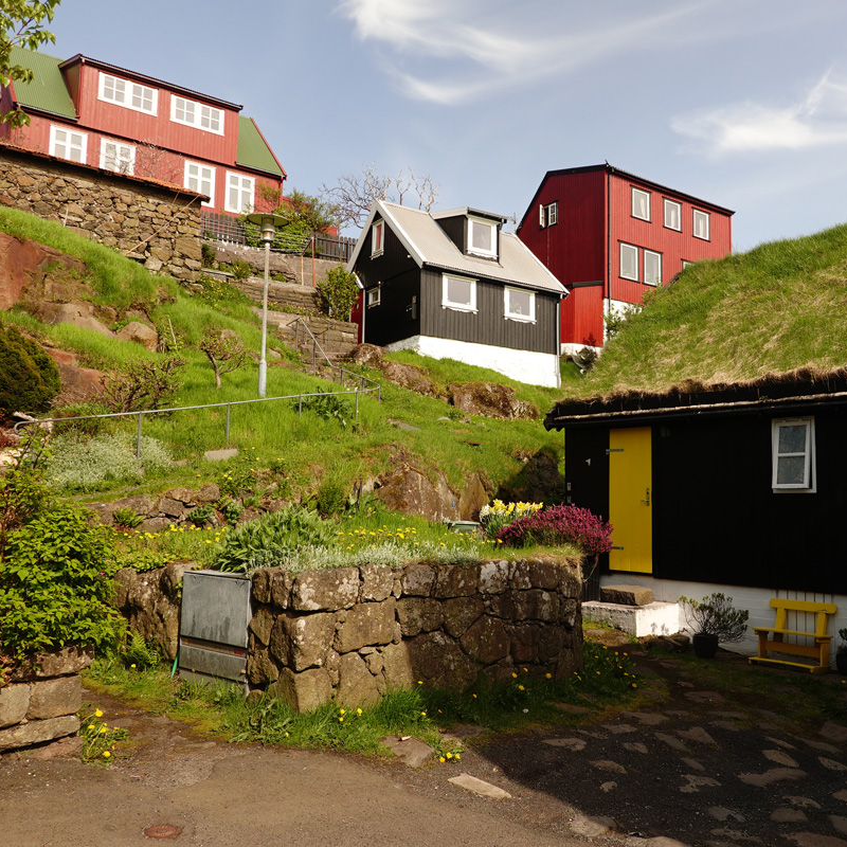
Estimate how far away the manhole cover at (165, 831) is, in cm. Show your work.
Endpoints: (143, 831), (182, 831)
Actual size ≈ 25.6 cm
Size in pixels = 182 - 143 = 39 px
Focal length ≈ 790 px
Depth = focal length * actual size / size in pixels = 790 * 25.6 / 39 = 518.6 cm
